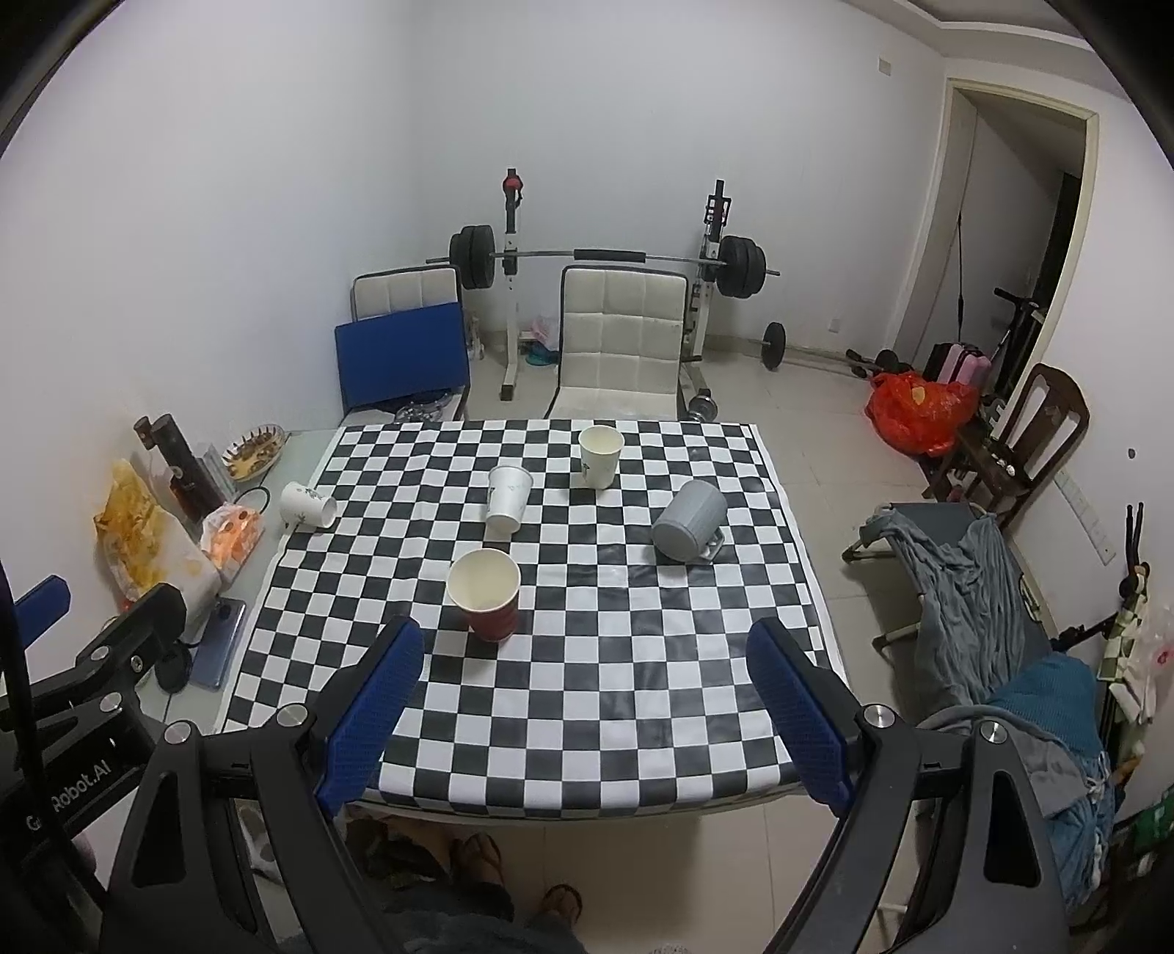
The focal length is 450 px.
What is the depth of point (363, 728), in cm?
7.9
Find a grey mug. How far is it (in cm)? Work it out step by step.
Pixel: (688, 522)
Edge pixels: (670, 559), (719, 491)
Size in the image = √((719 - 670)² + (559 - 491)²) = 84 px
True size ≈ 12.7 cm
Depth = focal length · true size / size in the image = 450 · 12.7 / 84 = 68.0 cm
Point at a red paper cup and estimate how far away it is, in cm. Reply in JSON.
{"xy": [486, 595], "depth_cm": 52.4}
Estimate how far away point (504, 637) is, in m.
0.579
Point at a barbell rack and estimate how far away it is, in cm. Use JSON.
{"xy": [610, 256], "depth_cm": 191.8}
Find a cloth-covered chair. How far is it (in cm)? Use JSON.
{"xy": [969, 588], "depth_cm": 116.3}
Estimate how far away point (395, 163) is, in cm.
147.4
